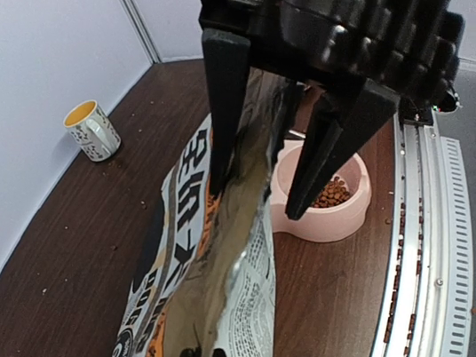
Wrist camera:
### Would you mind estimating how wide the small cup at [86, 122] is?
8.3 cm

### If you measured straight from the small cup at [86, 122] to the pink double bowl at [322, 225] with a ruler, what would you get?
48.0 cm

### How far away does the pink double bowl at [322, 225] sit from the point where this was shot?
36.5 cm

